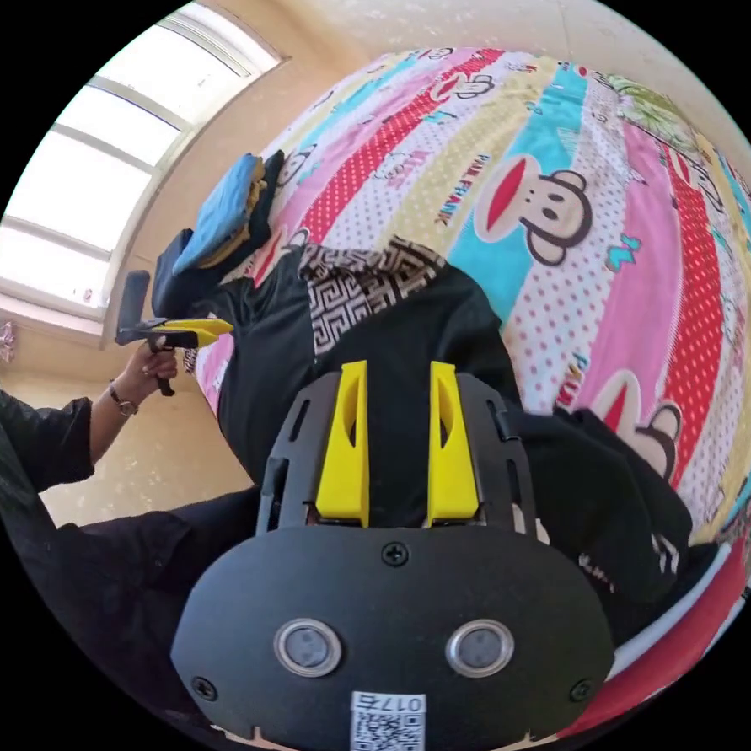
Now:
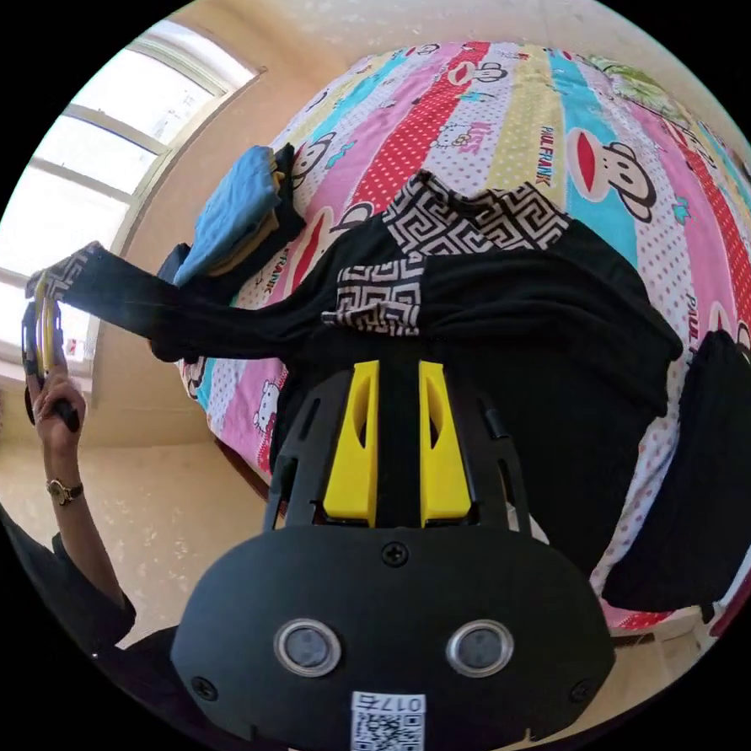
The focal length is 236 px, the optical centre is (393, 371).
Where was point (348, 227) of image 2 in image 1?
[290, 249]
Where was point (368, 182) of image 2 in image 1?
[314, 209]
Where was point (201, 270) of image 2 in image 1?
[192, 265]
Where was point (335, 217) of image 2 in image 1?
[286, 236]
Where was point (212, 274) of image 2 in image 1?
[201, 267]
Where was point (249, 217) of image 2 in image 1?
[226, 229]
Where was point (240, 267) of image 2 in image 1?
[221, 264]
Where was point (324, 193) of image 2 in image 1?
[288, 209]
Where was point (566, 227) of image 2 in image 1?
[434, 276]
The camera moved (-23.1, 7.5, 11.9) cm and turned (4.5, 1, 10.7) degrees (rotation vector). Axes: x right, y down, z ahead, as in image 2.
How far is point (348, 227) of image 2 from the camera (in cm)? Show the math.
Match in image 1: (290, 249)
Lens distortion: too large to triangulate
Estimated depth ≈ 42.3 cm
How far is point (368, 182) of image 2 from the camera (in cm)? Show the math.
Match in image 1: (314, 209)
Lens distortion: too large to triangulate
Estimated depth ≈ 41.9 cm
